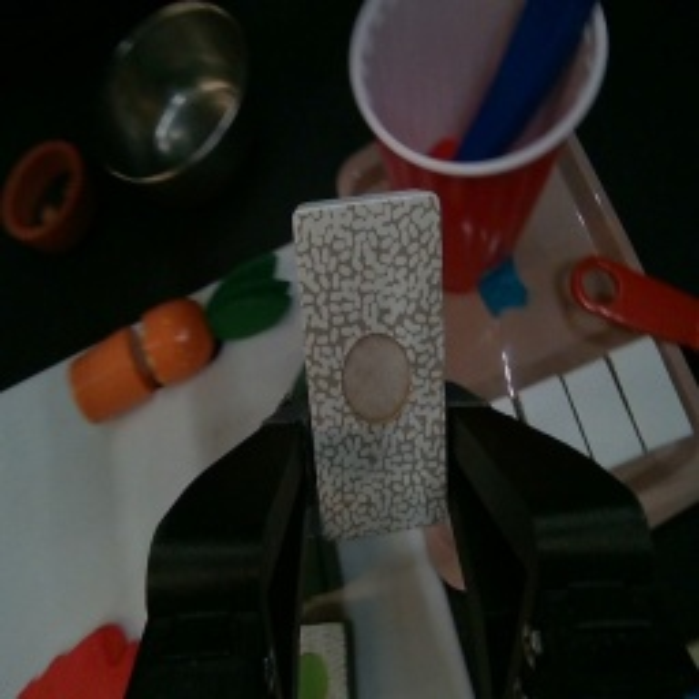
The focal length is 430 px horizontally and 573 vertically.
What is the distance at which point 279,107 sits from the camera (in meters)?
0.333

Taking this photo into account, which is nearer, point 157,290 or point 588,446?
point 588,446

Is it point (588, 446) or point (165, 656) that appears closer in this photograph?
point (165, 656)

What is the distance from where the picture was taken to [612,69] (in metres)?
0.284

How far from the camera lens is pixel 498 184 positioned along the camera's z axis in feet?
0.536

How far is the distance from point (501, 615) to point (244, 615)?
0.207ft

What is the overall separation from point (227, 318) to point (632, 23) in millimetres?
311

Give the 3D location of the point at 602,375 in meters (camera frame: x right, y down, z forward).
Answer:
(0.116, 0.010, 0.198)

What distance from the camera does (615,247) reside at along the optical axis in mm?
238

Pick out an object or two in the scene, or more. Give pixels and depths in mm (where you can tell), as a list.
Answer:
- rice (372, 369)
- metal bowl (178, 86): 331 mm

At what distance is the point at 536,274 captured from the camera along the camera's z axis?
0.824ft

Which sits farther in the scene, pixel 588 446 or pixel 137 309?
pixel 137 309

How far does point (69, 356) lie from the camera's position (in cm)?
30.1

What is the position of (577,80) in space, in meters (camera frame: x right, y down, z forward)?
(0.086, -0.076, 0.162)

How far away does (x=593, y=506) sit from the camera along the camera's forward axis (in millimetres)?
73

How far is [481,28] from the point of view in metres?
0.204

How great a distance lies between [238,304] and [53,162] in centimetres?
21.5

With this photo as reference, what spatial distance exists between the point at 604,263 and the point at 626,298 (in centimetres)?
1.8
